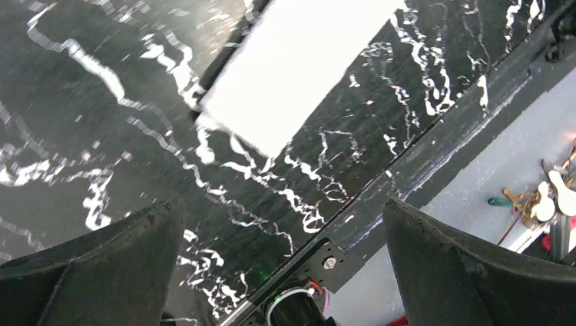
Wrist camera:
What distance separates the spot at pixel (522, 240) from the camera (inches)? 29.8 in
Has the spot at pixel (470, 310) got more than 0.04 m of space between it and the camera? yes
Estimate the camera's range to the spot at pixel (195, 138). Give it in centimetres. 28.3 cm
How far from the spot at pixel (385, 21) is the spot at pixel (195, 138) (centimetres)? 20.9 cm
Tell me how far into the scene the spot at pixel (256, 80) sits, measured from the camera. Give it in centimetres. 25.8 cm
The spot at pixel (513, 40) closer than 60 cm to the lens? yes
